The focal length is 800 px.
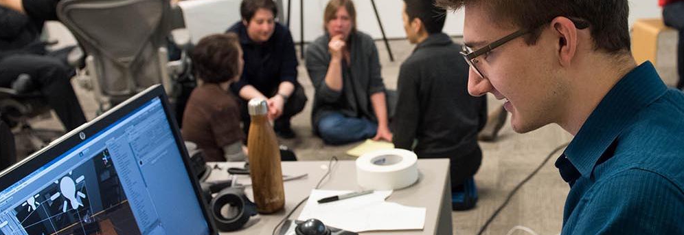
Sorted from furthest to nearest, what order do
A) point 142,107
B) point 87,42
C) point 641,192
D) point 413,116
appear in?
point 87,42
point 413,116
point 142,107
point 641,192

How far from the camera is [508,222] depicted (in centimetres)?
304

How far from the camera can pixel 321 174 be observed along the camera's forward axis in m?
1.99

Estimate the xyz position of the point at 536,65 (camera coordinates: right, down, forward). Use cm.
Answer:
(26, -7, 104)

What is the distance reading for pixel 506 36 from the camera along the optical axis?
104 cm

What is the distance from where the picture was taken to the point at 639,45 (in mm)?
4812

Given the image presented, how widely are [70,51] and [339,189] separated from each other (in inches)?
119

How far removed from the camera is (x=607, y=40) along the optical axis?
1022mm

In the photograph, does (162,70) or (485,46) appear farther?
(162,70)

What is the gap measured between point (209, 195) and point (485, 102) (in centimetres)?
169

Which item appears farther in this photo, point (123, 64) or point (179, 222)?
point (123, 64)

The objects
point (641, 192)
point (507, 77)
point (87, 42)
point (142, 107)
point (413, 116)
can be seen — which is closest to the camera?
point (641, 192)

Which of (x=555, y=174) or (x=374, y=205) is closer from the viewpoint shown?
(x=374, y=205)

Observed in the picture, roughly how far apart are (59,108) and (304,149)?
122cm

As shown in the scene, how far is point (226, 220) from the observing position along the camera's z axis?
1.71 metres

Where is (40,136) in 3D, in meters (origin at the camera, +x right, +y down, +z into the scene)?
(-1.61, 0.10, 4.49)

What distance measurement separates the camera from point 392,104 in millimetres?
4116

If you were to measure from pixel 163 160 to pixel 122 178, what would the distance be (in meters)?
0.14

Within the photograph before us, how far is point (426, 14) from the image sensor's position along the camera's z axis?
3065 mm

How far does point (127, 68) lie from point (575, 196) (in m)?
3.23

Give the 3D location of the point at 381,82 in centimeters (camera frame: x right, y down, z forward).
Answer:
(20, -18, 401)

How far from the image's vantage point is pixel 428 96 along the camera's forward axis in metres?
3.04

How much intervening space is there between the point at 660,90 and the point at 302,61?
5344 millimetres
